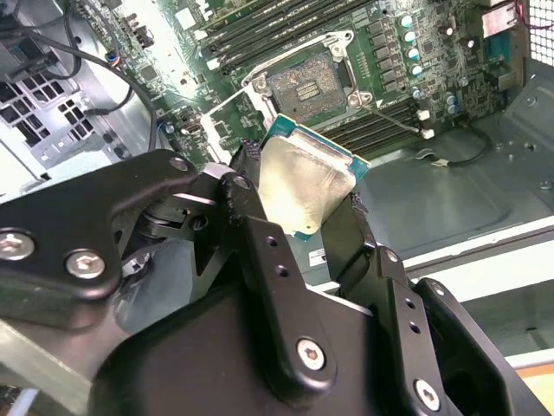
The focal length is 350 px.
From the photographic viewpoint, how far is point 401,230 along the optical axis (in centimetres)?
26.1

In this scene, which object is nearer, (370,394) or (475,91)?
(370,394)

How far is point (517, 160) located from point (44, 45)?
15.99 inches

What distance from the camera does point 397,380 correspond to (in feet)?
0.225

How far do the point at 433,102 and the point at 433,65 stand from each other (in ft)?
0.110

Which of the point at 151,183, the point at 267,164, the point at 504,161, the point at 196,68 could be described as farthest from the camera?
the point at 196,68

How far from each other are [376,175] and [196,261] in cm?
25.8

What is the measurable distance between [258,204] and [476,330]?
7.4cm

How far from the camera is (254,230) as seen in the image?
0.088m

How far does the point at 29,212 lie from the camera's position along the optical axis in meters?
0.064

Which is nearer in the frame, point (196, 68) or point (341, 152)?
point (341, 152)

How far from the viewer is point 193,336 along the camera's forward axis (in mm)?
62

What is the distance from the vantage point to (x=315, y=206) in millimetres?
152

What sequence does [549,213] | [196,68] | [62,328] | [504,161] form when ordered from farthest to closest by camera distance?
[196,68] > [504,161] > [549,213] > [62,328]

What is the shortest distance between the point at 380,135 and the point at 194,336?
30.5cm

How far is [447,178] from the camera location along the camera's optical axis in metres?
0.285

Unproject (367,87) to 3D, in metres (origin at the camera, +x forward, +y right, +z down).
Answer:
(0.304, 0.082, -0.105)

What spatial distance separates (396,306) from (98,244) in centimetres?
7.2

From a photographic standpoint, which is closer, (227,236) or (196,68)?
(227,236)

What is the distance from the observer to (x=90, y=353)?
5.8cm

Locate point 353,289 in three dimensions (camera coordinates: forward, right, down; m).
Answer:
(0.116, 0.026, 0.028)

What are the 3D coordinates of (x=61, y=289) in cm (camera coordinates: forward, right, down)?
(5.5, -3.5, 1.3)

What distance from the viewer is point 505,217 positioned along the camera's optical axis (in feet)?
0.744
